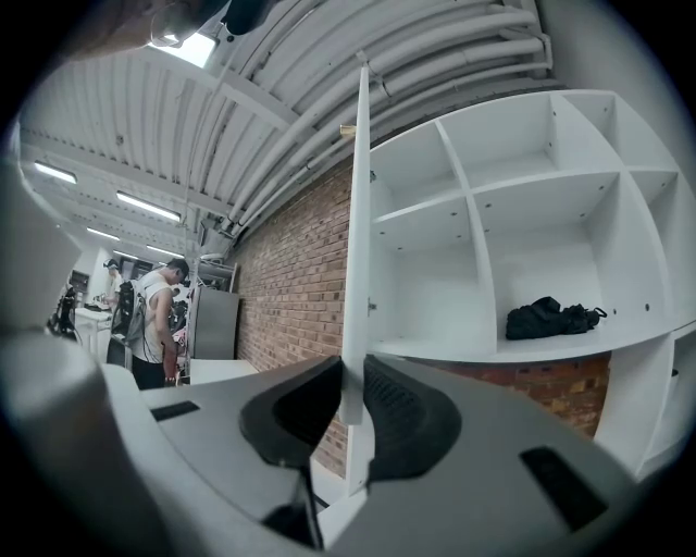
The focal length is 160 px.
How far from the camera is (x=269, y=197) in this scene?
1645 millimetres

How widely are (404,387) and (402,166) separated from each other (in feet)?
2.346

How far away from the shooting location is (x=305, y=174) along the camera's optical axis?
136.2cm

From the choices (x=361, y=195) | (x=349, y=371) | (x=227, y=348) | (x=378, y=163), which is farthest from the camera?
(x=227, y=348)

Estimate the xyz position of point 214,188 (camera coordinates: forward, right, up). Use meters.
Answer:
(1.901, -2.057, 1.334)

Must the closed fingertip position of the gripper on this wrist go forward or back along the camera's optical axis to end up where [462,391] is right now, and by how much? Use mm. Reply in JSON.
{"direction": "back", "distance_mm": 51}

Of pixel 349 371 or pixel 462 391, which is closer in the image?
pixel 462 391

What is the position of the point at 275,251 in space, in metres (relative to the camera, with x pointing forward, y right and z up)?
(1.565, -0.753, 0.249)

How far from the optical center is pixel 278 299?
4.298ft

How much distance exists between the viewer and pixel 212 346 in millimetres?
1558

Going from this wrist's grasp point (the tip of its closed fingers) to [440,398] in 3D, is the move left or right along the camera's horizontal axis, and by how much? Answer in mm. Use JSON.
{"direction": "right", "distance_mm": 45}

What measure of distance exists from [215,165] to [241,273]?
1.563 metres

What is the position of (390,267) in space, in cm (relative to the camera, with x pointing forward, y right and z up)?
(55.2, 13.9, 3.2)

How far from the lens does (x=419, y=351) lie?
27.3cm

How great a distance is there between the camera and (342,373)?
4.14 inches

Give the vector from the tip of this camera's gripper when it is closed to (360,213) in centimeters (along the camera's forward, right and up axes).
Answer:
(1.8, 1.5, 10.3)

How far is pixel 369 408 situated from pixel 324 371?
44 mm

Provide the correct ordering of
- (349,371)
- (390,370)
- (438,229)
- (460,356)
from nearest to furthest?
(390,370)
(349,371)
(460,356)
(438,229)

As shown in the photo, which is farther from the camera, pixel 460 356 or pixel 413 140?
pixel 413 140

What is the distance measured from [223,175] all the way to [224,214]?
30.18 inches

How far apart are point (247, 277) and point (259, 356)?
112.9 centimetres

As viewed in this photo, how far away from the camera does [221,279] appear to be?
7.758 feet

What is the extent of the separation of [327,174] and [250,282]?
1.560m

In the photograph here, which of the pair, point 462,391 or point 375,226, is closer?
point 462,391

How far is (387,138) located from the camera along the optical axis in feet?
3.082

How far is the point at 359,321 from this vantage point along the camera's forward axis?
11.1 cm

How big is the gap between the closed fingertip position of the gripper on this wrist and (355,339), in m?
0.014
